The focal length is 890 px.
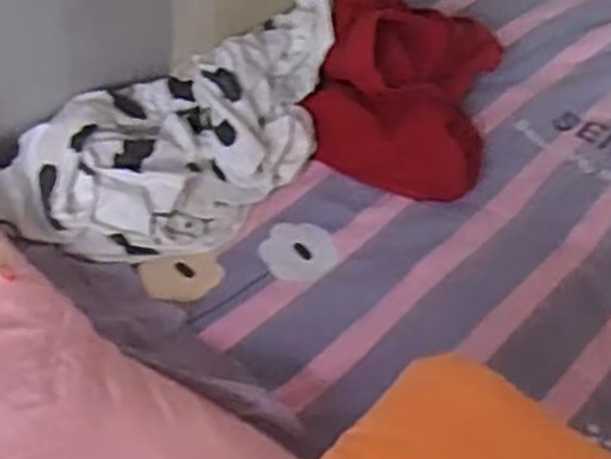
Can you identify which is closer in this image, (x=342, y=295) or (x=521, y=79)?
(x=342, y=295)

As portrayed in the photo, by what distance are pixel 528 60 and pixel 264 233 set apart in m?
0.510

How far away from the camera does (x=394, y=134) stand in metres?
1.070

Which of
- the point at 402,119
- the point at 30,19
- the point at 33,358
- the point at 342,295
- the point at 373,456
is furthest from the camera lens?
the point at 402,119

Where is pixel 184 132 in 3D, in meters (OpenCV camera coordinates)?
(-0.136, -0.109, 0.995)

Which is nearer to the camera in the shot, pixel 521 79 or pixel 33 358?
pixel 33 358

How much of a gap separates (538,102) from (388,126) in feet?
0.908

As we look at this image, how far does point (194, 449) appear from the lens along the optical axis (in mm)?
724

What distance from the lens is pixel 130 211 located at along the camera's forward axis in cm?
93.7

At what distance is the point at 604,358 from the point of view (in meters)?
0.968

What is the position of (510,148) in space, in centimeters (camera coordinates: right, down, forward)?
(25.7, -10.2, 116.9)

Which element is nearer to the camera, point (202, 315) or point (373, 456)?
point (373, 456)

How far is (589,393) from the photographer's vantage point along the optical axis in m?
0.928

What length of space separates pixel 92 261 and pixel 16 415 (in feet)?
0.745

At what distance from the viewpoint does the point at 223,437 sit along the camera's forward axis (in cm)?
74.0

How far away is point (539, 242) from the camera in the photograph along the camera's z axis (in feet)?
3.480

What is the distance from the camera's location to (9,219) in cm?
87.9

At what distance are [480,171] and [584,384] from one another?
0.304 meters

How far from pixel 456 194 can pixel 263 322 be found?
0.959 feet

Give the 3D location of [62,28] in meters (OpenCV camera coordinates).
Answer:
(-0.251, -0.208, 0.905)

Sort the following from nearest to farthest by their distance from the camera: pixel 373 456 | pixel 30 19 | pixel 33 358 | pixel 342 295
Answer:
pixel 373 456 → pixel 33 358 → pixel 30 19 → pixel 342 295

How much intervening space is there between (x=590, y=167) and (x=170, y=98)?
0.537m

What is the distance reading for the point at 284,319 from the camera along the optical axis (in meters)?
0.947
